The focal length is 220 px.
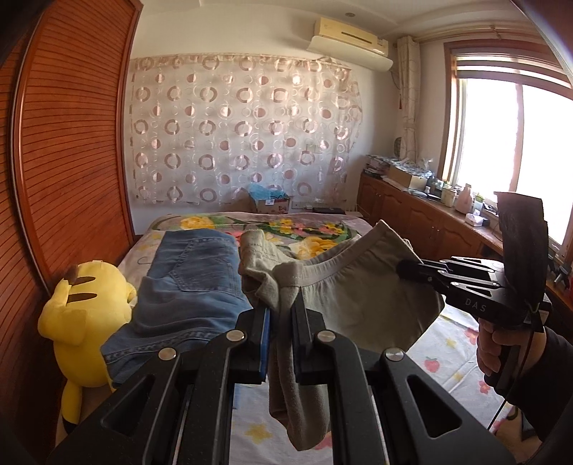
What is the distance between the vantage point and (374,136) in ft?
6.590

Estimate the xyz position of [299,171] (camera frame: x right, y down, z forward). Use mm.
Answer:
(185, -669, 2044)

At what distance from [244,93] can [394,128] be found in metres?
1.640

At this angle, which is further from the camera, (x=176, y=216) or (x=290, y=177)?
(x=290, y=177)

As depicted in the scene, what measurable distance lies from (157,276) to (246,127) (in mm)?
1823

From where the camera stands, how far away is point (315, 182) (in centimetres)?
211.6

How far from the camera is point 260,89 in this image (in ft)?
5.265

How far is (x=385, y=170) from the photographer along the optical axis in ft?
6.239

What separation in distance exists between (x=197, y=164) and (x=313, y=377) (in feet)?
6.633

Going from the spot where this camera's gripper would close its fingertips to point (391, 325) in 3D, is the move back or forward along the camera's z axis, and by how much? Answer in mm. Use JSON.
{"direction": "forward", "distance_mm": 27}

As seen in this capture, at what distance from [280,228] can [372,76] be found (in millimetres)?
1949

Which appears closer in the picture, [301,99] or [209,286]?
[209,286]

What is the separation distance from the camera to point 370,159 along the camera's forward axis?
2.052m

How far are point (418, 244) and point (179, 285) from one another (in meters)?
1.759

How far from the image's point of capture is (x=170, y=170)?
69.00 inches

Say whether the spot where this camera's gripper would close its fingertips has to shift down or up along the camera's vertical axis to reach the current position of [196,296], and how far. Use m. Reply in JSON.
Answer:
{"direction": "down", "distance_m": 0.026}

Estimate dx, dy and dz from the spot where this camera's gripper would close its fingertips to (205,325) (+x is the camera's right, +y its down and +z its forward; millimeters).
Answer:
(-70, 44, 58)

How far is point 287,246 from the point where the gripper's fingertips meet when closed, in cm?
99.4

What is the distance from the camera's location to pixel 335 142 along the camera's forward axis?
1.969m

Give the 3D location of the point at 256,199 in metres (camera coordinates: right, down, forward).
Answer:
(-0.206, -0.365, 1.900)

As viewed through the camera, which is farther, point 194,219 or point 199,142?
point 199,142

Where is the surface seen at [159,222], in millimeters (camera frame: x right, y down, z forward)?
(-726, -111, 1181)

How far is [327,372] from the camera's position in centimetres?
6.4

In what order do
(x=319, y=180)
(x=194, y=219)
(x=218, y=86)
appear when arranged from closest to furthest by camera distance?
(x=194, y=219) → (x=218, y=86) → (x=319, y=180)

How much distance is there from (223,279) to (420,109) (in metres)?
2.418

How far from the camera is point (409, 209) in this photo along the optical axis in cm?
159.3

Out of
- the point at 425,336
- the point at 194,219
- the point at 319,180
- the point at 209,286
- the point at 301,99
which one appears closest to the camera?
the point at 209,286
